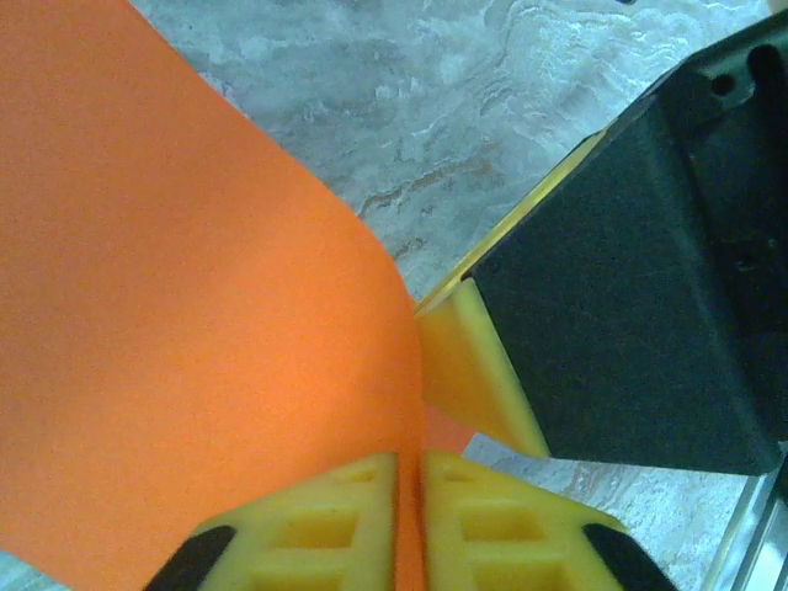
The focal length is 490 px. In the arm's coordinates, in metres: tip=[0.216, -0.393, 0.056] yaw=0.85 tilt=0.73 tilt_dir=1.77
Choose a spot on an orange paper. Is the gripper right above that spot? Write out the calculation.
Orange paper: pixel (209, 347)
Where the gripper would land: (346, 449)
Error right in the image ≈ -0.033 m
Error up in the image ≈ 0.026 m
Image right, in the arm's axes = (cos(yaw), sin(yaw)) = (cos(0.85), sin(0.85)) = (0.660, 0.751)
Image up, in the arm's axes = (-sin(yaw), cos(yaw)) = (-0.751, 0.660)
Move = error right × image right + error up × image up = -0.033 × (0.660, 0.751) + 0.026 × (-0.751, 0.660) = (-0.041, -0.008) m
Goal = tip + move = (0.216, -0.393) + (-0.041, -0.008) = (0.175, -0.401) m
Distance to move = √((-0.041)² + (-0.008)²) = 0.042 m
Lined up (within 0.02 m)? 0.042 ≥ 0.02, so no
